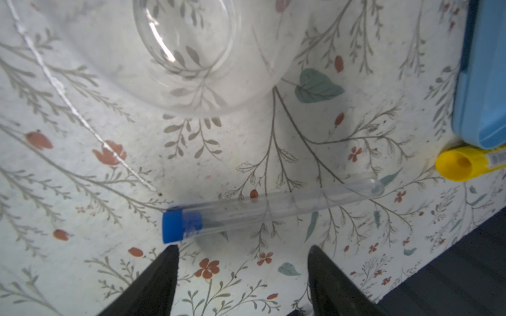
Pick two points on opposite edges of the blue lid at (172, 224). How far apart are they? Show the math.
Physical span: about 1.1 cm
Endpoints: (162, 225), (182, 224)
Span in pixels = sqrt((182 - 162)^2 + (225 - 224)^2) = 20 px
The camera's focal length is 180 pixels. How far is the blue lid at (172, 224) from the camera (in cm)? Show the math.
Distance from the camera = focal length * physical span / span in pixels = 180 * 1.1 / 20 = 9.9 cm
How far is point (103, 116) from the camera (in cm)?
7.6
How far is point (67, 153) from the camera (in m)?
0.077
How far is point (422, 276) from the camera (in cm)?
31.4
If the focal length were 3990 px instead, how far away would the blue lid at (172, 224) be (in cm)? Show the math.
Distance from the camera = focal length * physical span / span in pixels = 3990 * 1.1 / 20 = 219.4 cm
